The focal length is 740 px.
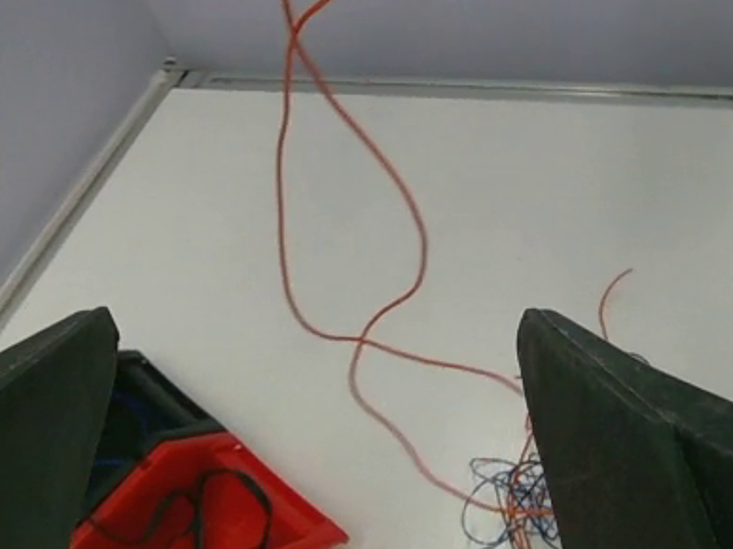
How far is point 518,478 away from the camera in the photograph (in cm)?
50.4

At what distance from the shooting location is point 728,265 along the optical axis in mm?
570

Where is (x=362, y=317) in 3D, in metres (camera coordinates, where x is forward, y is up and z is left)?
(0.611, -0.034, 0.003)

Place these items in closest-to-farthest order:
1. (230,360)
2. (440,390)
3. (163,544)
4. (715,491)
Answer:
(715,491) → (163,544) → (440,390) → (230,360)

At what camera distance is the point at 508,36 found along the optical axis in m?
0.758

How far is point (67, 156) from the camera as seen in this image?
79.2cm

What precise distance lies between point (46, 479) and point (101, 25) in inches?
31.59

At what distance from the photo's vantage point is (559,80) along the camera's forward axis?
2.566 ft

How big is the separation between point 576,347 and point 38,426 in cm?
8.4

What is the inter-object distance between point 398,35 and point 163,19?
0.302m

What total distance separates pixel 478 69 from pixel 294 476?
0.486 m

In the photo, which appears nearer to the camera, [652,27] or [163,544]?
[163,544]

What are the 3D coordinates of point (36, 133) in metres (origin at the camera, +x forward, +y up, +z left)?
(0.747, 0.146, 0.340)

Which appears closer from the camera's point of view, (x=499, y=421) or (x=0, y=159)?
(x=499, y=421)

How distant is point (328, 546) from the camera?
0.464 m

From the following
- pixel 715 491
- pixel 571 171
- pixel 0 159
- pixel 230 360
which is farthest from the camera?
pixel 0 159

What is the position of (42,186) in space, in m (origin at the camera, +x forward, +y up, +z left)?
(0.766, 0.093, 0.342)

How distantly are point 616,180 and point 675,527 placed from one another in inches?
23.67

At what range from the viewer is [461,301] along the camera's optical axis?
0.601m

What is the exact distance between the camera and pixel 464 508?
500 mm

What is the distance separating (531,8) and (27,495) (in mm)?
716

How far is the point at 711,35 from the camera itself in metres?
0.691

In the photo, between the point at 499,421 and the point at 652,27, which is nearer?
the point at 499,421
